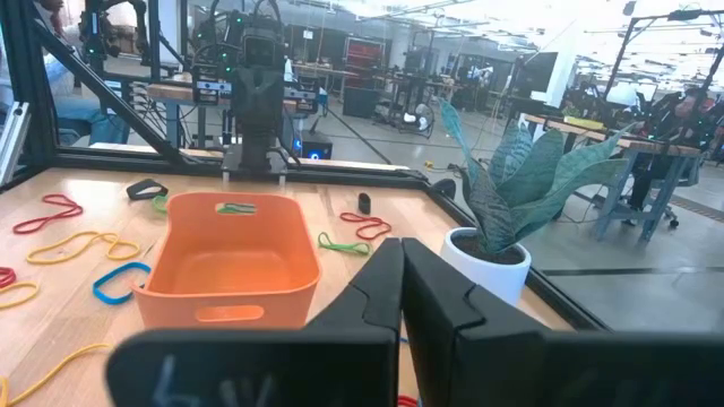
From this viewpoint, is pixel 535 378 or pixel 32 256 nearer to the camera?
pixel 535 378

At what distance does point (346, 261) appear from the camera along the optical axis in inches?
19.33

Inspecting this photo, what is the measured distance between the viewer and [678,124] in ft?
9.297

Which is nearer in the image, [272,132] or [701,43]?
[272,132]

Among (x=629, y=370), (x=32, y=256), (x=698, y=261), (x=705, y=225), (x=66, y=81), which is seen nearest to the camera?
(x=629, y=370)

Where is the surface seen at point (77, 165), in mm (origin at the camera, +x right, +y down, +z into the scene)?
(-504, -65, 651)

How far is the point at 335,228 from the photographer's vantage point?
579 mm

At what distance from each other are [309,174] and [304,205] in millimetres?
126

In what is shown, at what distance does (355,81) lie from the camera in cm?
449.3

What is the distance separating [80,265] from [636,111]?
12.614 ft

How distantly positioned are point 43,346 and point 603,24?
451.6cm

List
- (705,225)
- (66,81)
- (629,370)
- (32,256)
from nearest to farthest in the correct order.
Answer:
(629,370) → (32,256) → (66,81) → (705,225)

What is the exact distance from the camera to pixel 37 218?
1.537 feet

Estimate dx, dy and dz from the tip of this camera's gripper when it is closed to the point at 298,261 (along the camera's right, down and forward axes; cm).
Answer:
(-7.8, 4.6, 28.9)

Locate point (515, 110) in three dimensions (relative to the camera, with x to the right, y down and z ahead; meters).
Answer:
(1.627, -0.970, 3.867)

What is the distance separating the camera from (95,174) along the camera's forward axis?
63.8cm

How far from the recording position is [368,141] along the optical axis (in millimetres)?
3982

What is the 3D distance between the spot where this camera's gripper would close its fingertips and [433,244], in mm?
484

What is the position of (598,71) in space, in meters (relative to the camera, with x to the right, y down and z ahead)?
(2.336, -1.280, 3.583)

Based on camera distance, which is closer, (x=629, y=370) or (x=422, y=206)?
(x=629, y=370)

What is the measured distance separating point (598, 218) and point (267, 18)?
3.387 metres

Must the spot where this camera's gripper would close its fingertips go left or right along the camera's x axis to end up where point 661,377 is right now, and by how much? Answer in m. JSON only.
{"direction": "right", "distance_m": 0.018}

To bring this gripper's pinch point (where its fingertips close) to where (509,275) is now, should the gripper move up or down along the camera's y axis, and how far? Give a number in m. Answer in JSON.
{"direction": "down", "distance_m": 0.058}

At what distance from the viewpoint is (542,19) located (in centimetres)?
381.2

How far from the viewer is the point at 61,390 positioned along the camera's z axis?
259 mm

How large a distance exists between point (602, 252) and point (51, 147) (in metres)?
3.232

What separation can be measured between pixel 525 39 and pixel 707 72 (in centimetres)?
157.5
